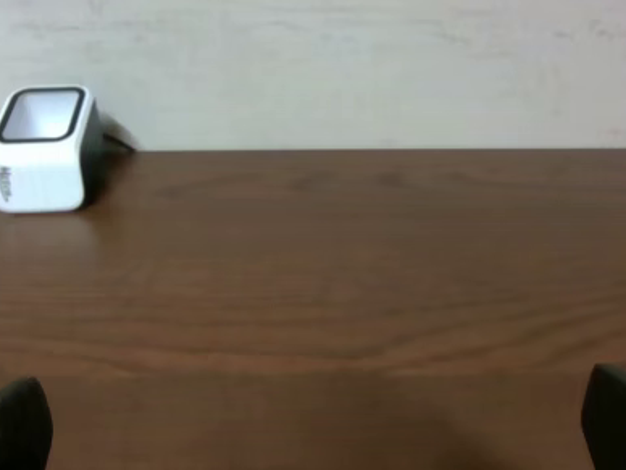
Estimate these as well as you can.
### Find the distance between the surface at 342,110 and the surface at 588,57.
26.9 cm

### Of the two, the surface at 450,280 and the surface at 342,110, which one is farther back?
The surface at 342,110

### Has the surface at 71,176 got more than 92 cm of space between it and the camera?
No

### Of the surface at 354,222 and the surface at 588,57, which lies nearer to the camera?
The surface at 354,222

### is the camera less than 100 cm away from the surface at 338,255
Yes

